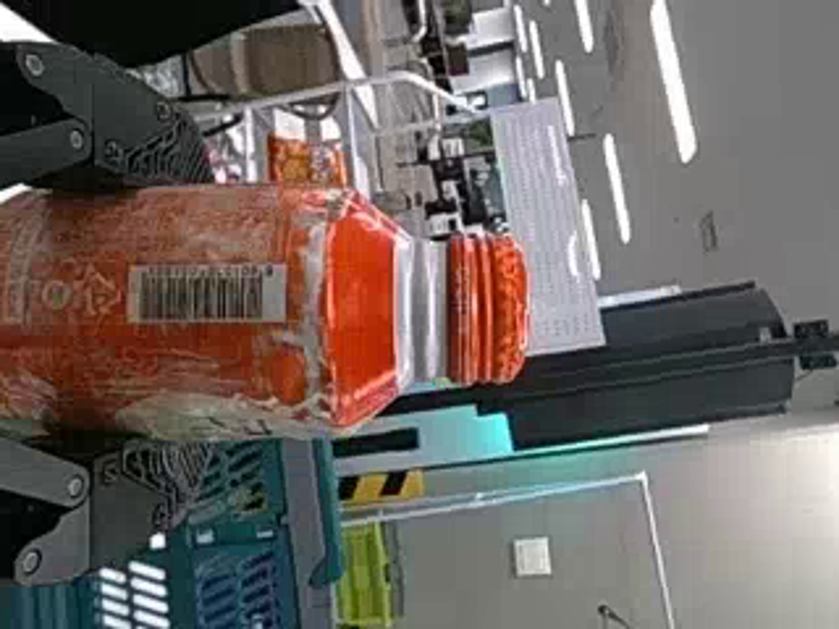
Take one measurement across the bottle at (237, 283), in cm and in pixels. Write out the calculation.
Physical size ~ 6.2 cm
Edges: (237, 187), (237, 436)
Size in pixels = 436 - 187 = 249 px
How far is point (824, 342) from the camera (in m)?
1.297
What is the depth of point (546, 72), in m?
7.959
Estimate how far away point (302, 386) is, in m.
0.127
